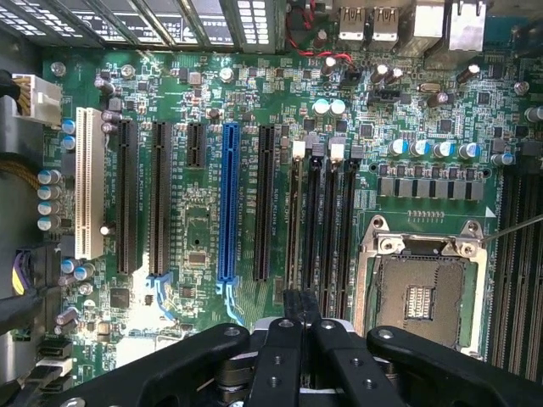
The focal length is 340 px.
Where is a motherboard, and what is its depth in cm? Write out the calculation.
Pixel: (231, 180)
Edges: (58, 216), (497, 216)
Apparent span = 497 − 58 = 439 px
True span ≈ 26.2 cm
Distance = focal length × true span / apparent span = 340 × 26.2 / 439 = 20.3 cm
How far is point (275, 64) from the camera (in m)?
0.192
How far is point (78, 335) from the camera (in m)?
0.205
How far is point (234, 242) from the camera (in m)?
0.196
